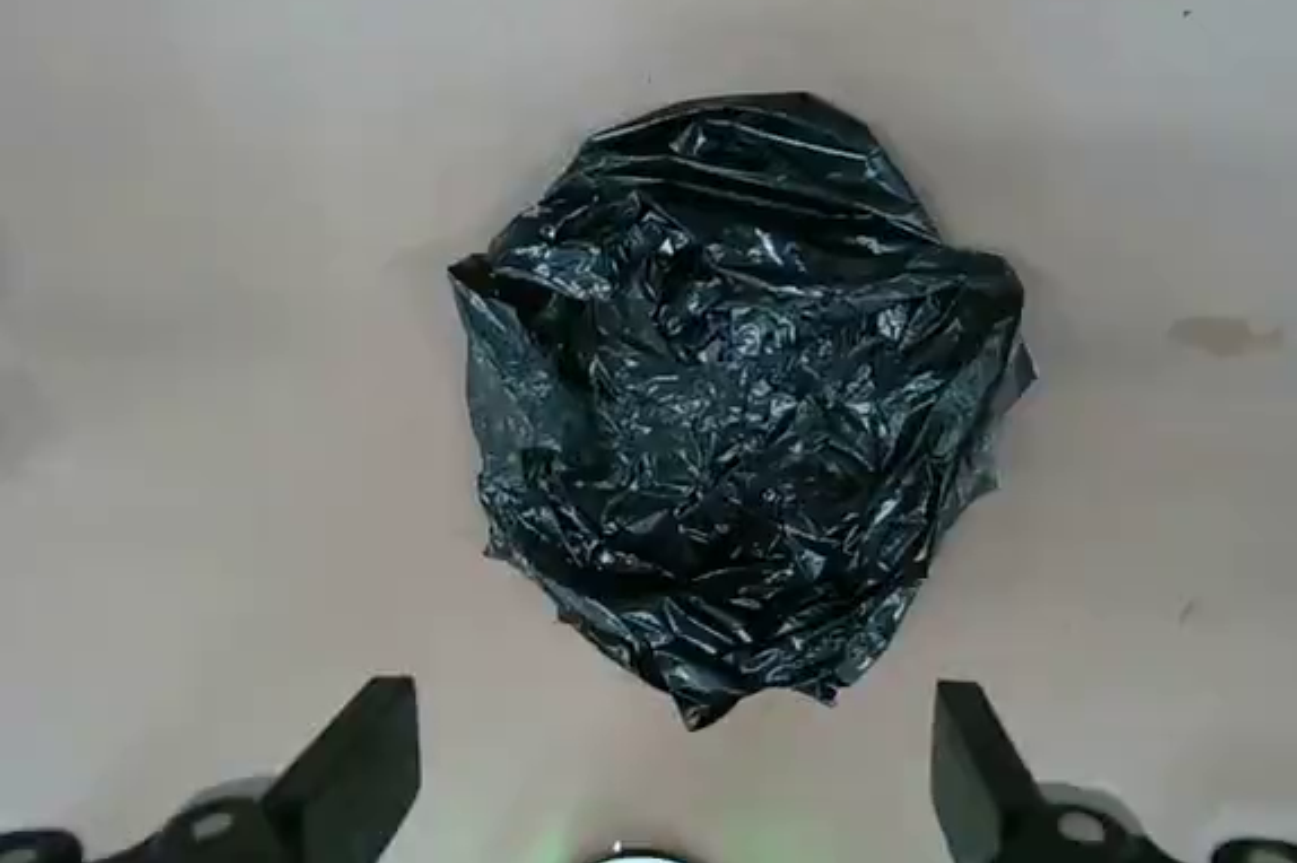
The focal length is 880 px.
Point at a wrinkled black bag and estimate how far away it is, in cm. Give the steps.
Location: (740, 373)
Opposite edges: (536, 203), (923, 577)
Apparent span = sqrt((923 - 536)^2 + (577 - 203)^2) = 538 px
Physical span: about 32.4 cm
Depth = focal length * physical span / apparent span = 880 * 32.4 / 538 = 53.0 cm
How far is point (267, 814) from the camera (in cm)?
10.0
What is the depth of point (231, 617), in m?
0.629
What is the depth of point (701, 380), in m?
0.551
